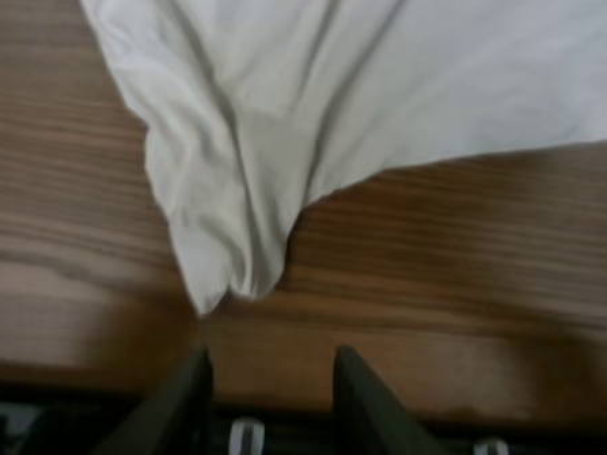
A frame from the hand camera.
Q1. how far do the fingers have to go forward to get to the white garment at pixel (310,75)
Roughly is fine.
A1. 22 centimetres.

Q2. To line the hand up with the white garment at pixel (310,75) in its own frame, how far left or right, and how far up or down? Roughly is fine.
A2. 2 centimetres to the right and 3 centimetres up.

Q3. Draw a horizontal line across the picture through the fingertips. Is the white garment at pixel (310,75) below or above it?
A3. Above.

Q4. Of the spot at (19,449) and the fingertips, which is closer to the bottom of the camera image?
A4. The spot at (19,449).

